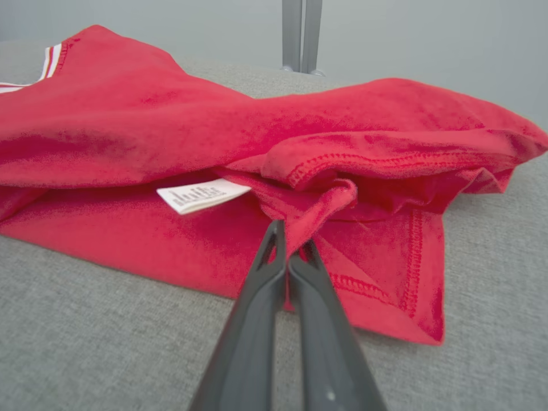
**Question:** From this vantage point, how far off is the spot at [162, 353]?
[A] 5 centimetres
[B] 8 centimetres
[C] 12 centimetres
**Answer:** [C]

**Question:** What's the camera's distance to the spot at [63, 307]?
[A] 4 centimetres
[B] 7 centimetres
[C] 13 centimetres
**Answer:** [C]

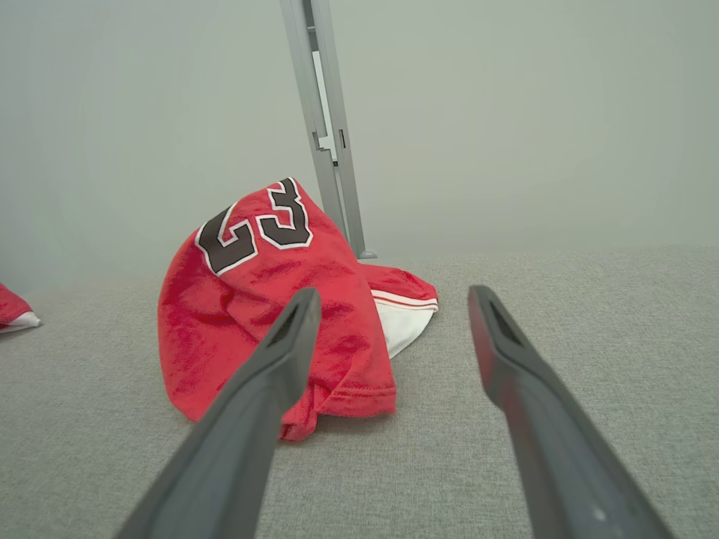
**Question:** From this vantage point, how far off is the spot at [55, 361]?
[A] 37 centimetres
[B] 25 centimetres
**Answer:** [A]

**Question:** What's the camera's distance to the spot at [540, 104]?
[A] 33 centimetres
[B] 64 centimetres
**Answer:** [B]

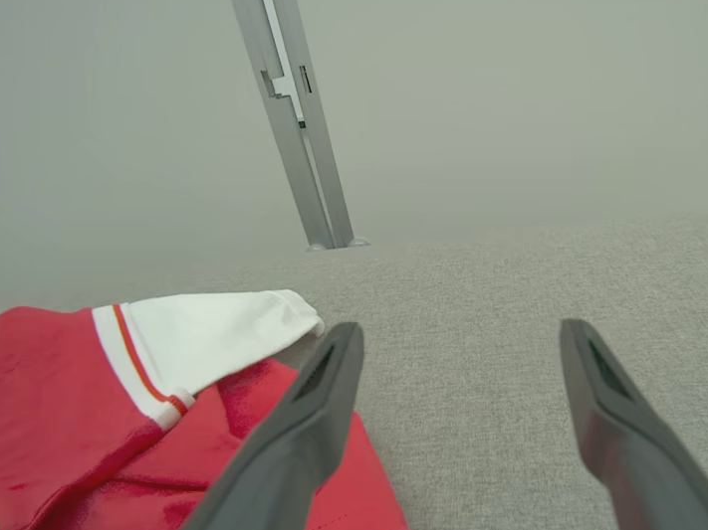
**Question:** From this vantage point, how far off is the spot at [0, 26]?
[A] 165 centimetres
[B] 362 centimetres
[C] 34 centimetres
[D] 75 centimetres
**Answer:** [D]

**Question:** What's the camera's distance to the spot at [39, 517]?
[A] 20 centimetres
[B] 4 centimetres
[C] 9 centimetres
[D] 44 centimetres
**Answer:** [A]

